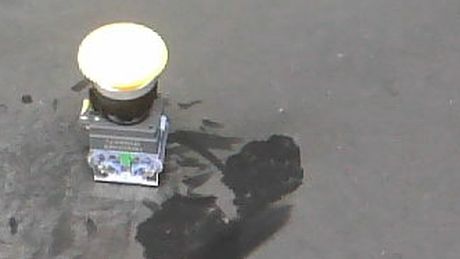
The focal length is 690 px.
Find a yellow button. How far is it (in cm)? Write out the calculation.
Location: (122, 56)
Edge pixels: (78, 56), (166, 56)
Span in pixels = 166 - 78 = 88 px
Physical span: about 3.8 cm
Distance = focal length * physical span / span in pixels = 690 * 3.8 / 88 = 29.8 cm
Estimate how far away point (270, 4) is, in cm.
43.6
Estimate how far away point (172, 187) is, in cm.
34.2
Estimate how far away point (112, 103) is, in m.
0.303
